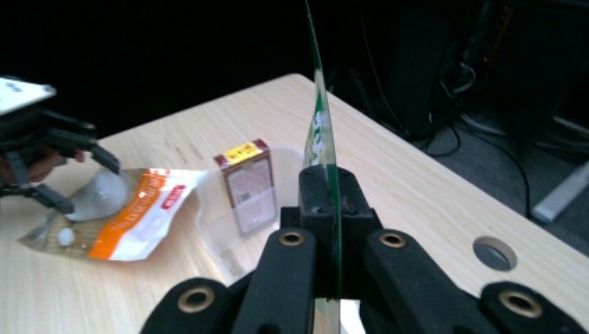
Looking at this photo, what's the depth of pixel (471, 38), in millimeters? 1511 millimeters
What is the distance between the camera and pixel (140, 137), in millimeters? 566 millimeters
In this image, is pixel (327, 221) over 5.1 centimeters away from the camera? yes
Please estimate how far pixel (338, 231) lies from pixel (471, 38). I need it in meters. 1.811 meters
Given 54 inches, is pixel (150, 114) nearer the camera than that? yes
